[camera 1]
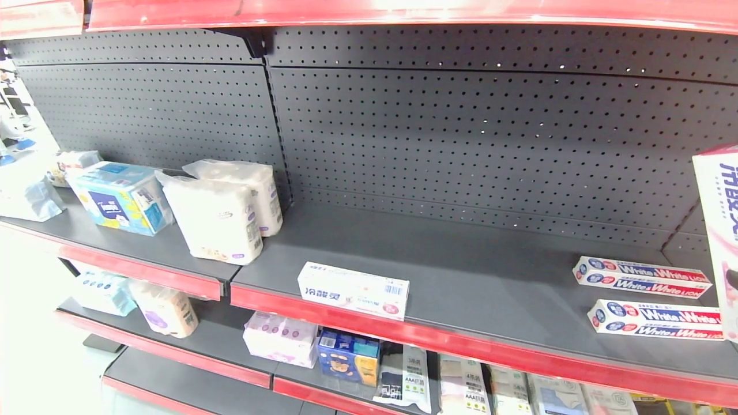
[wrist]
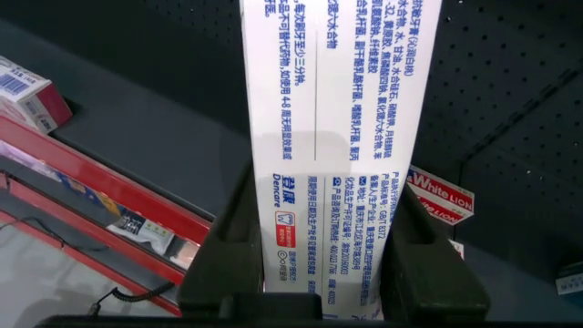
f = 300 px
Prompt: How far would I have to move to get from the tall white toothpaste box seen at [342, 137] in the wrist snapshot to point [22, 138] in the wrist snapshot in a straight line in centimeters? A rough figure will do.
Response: 47 centimetres

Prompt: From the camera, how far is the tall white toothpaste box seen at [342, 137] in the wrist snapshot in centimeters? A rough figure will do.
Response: 7 centimetres

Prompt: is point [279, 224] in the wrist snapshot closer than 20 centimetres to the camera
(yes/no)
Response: yes

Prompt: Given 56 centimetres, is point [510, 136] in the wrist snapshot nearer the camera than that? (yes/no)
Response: yes

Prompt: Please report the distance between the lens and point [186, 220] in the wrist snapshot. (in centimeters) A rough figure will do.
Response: 35 centimetres

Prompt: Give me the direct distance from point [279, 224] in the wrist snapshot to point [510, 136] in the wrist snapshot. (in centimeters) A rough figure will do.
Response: 49 centimetres

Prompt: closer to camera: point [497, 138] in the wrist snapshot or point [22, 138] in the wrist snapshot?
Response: point [22, 138] in the wrist snapshot

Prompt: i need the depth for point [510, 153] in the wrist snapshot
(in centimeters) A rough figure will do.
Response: 46 centimetres

